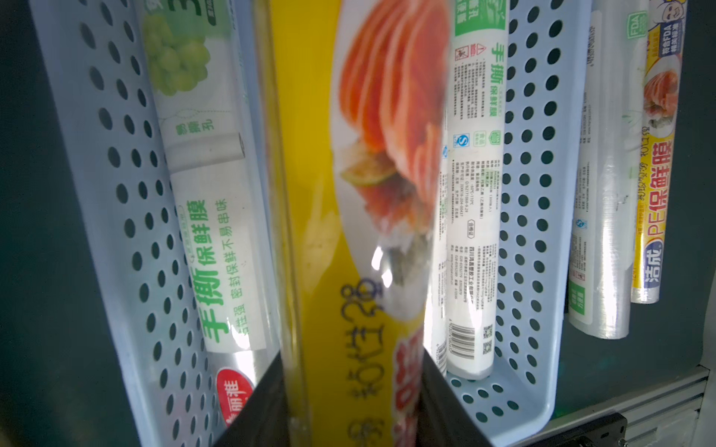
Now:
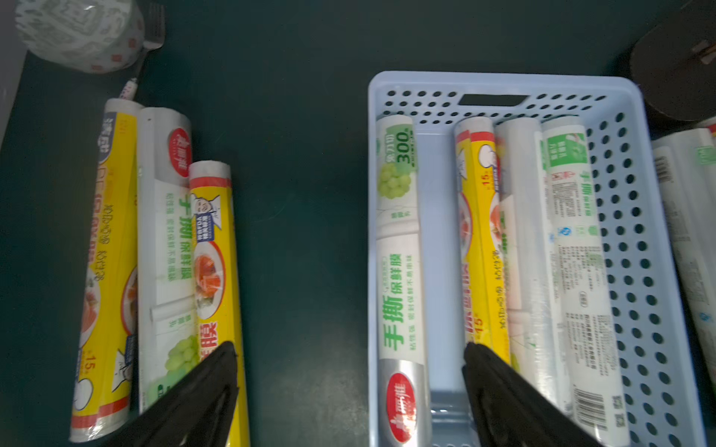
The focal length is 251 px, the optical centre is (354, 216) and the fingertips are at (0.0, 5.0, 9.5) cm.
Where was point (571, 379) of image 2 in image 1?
[448, 317]
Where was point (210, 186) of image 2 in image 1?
out of view
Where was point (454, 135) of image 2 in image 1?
out of view
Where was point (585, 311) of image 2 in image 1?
[471, 243]
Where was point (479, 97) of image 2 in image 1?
out of view
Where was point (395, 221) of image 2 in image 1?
[185, 140]
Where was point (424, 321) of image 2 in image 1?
[263, 292]
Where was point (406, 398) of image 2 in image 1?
[241, 394]
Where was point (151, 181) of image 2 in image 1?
out of view
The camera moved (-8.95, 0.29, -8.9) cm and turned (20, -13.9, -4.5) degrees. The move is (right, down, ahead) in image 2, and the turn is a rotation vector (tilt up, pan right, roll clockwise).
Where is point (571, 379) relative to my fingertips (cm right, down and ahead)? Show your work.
In image 1: (448, 317)
Lens distortion: small
With the camera's turn undone = (448, 317) rotated by (-20, 13.9, 4.5) degrees = (551, 486)
Shift in y = 486 - 379 = 107 px
Pixels from centre = 486 - 216 = 270 px
Depth = (focal length * move down - pixels from centre * move ahead) / shift = (251 * 0.29 - 270 * (-8.9)) / 107 = (72.79 - (-2403)) / 107 = 2475.79 / 107 = 23.1 cm
Right of the camera ~ 20.0 cm
Down from the camera ~ 14.1 cm
From the fingertips = (right, down, depth) - fingertips = (20.0, 14.1, 23.1) - (0.0, 5.0, 9.5) = (20.0, 9.1, 13.6) cm
Between the fingers? no
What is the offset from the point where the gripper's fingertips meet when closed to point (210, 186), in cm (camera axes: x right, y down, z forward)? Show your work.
In image 1: out of view, so can't triangulate
Estimated depth ~ 25.6 cm
Right of the camera ~ -14.7 cm
Down from the camera ~ -2.9 cm
From the fingertips = (right, down, depth) - fingertips = (-14.7, -2.9, 25.6) - (0.0, 5.0, 9.5) = (-14.7, -7.9, 16.1) cm
Between the fingers? no
